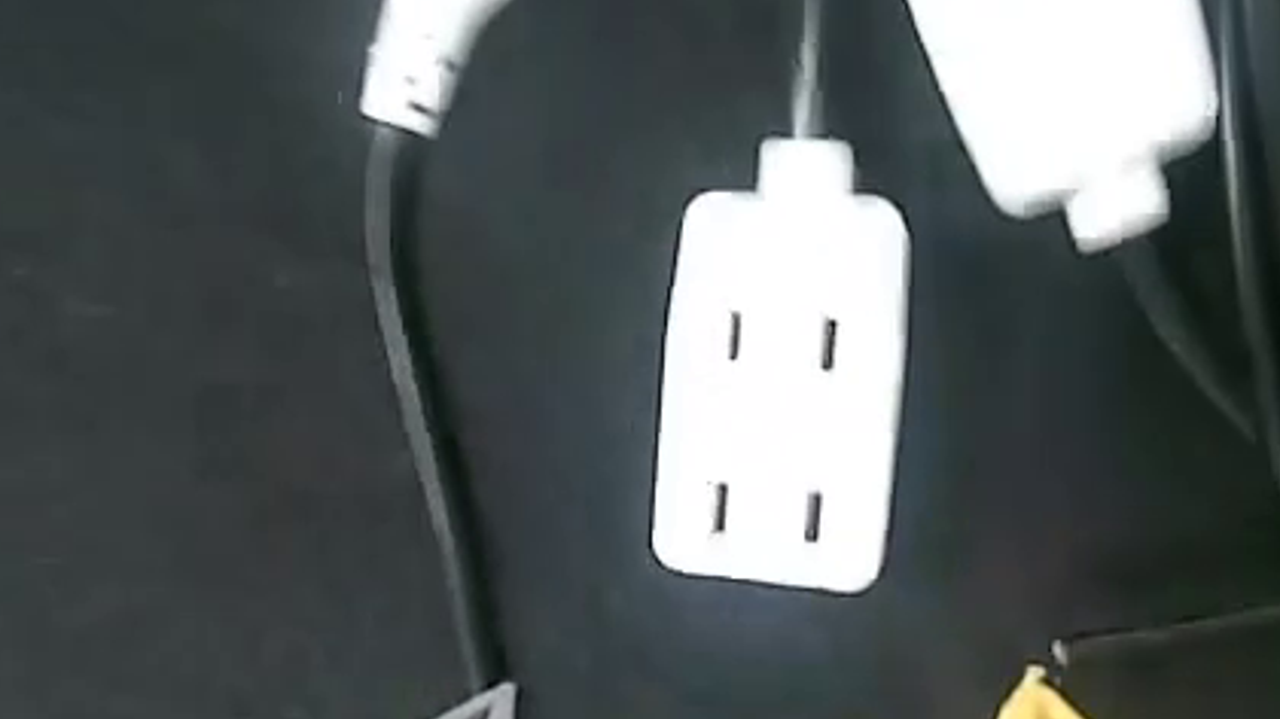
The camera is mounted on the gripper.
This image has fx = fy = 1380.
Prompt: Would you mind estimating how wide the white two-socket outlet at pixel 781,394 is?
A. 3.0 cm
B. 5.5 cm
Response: A.

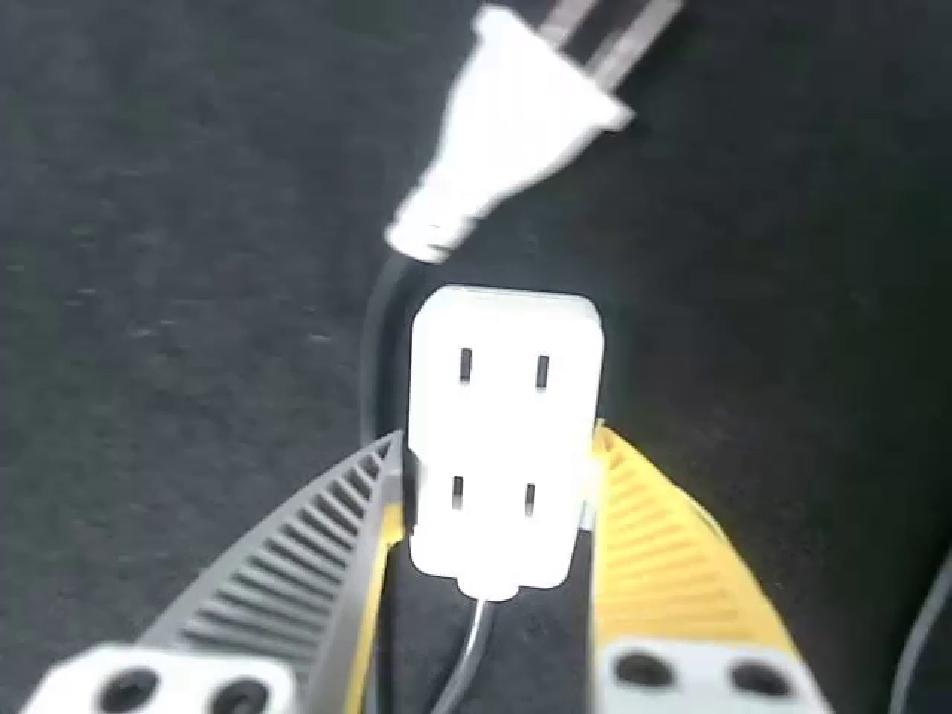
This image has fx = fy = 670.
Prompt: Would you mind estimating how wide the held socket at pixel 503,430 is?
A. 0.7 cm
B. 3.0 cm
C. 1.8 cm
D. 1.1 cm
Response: B.

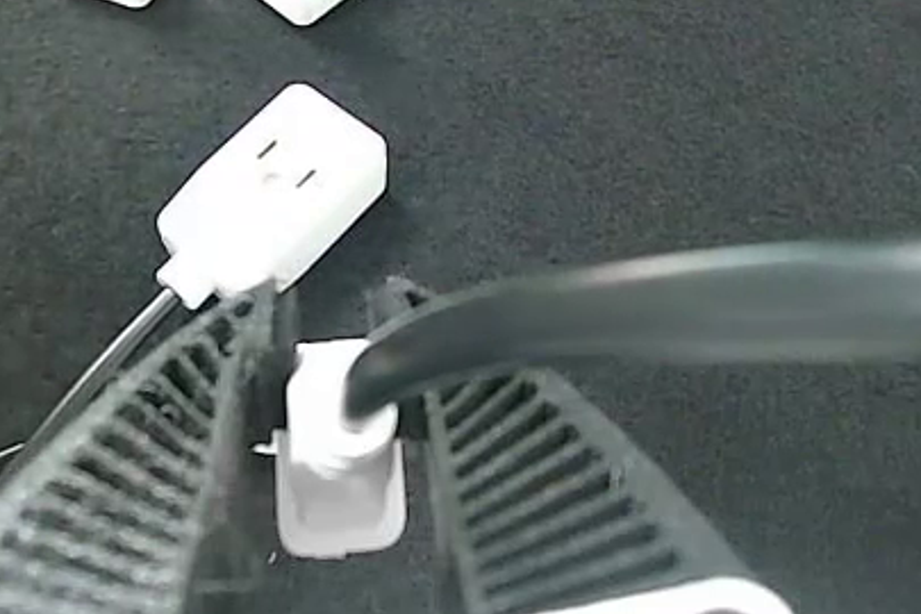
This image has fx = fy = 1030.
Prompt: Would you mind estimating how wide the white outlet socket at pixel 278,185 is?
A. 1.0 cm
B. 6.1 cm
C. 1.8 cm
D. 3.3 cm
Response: D.

